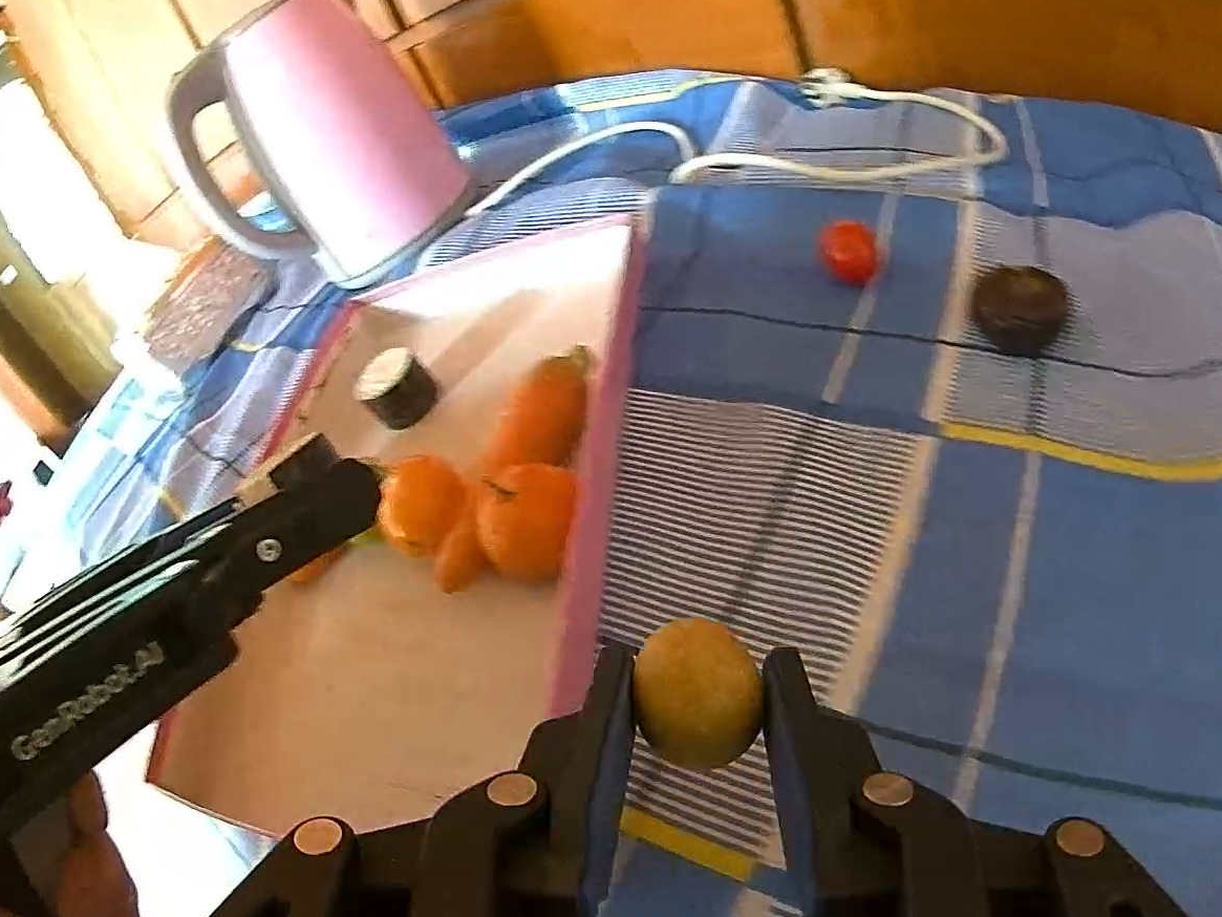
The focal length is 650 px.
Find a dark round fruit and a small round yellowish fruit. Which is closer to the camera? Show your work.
Dark round fruit: at (1023, 307), depth ≈ 21.2 cm
Small round yellowish fruit: at (697, 677), depth ≈ 10.6 cm
Comparison: 10.6 < 21.2
Closer to the camera: small round yellowish fruit
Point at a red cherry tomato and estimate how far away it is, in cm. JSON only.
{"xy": [848, 246], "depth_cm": 26.1}
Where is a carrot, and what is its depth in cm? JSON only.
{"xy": [539, 426], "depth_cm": 22.9}
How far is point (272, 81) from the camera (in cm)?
29.9
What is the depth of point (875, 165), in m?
0.310
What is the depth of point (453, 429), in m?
0.277
